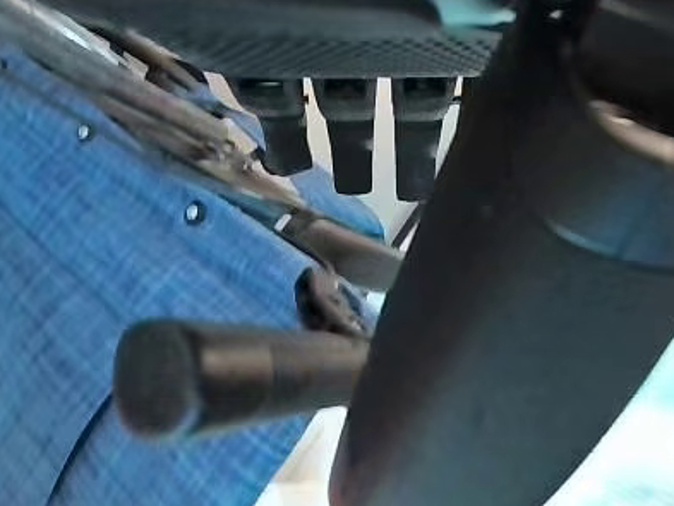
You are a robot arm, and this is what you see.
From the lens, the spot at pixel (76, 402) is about 344 mm away.
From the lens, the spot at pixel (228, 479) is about 282 mm away.
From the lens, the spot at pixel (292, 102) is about 129 mm away.
